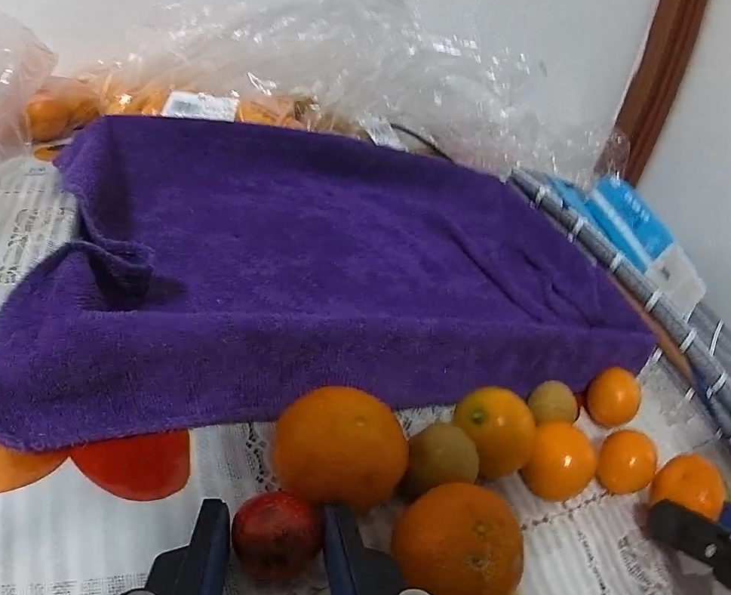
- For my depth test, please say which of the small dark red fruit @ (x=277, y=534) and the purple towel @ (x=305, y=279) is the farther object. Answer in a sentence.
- Between the purple towel @ (x=305, y=279) and the small dark red fruit @ (x=277, y=534), the one that lies farther from the camera is the purple towel.
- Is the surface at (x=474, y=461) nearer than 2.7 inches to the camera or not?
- no
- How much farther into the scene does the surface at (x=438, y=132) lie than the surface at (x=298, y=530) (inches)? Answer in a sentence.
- Along the optical axis, the surface at (x=438, y=132) is offset behind the surface at (x=298, y=530) by 13.2 inches.
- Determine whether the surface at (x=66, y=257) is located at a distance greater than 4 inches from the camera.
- yes
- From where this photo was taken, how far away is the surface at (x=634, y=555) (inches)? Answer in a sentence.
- From the lens, the surface at (x=634, y=555) is about 6.4 inches away.
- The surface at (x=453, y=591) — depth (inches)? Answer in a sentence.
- The distance between the lens and the surface at (x=453, y=591) is 3.9 inches.
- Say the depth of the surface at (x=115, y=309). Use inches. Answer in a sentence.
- The surface at (x=115, y=309) appears at a camera distance of 5.6 inches.
